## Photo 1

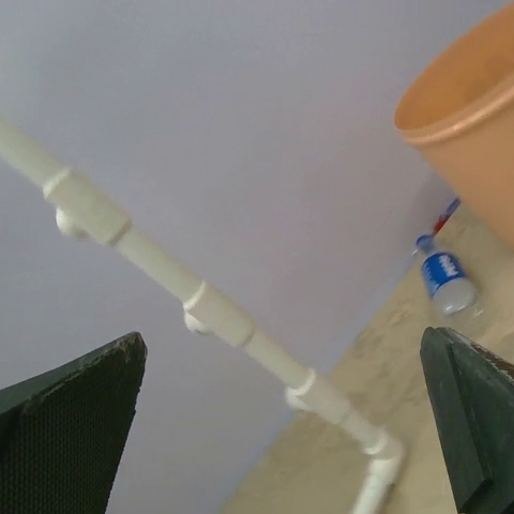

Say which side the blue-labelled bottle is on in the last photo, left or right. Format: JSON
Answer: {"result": "right"}
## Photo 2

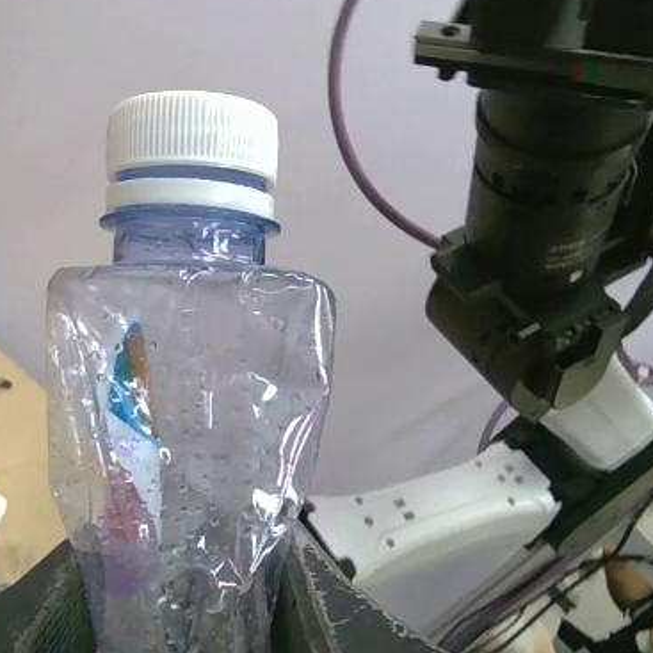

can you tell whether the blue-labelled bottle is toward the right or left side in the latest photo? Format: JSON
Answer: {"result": "left"}
